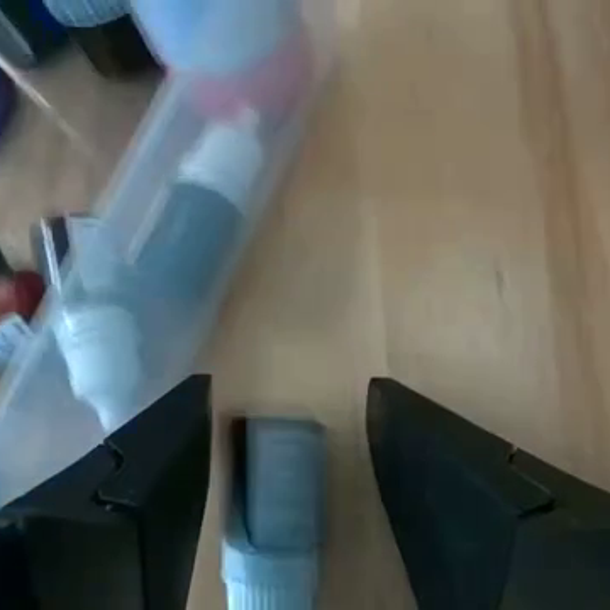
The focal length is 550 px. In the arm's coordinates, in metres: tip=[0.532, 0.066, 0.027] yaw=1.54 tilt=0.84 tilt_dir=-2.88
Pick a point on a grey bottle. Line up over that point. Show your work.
Grey bottle: at (275, 510)
Going straight down, the gripper lands at: (307, 413)
Offset right in the picture ~ -0.006 m
Offset up in the picture ~ -0.020 m
Picture right, in the arm's axes = (cos(yaw), sin(yaw)) = (cos(1.54), sin(1.54)) = (0.031, 1.000)
Picture up, in the arm's axes = (-sin(yaw), cos(yaw)) = (-1.000, 0.031)
Move = offset right * picture right + offset up * picture up = -0.006 * (0.031, 1.000) + (-0.020) * (-1.000, 0.031) = (0.020, -0.007) m
Goal = tip + move = (0.532, 0.066) + (0.020, -0.007) = (0.552, 0.059) m
Distance to move = sqrt(0.020**2 + (-0.007)**2) = 0.021 m
Already lined up (within 0.02 m)? 0.021 >= 0.02, so no
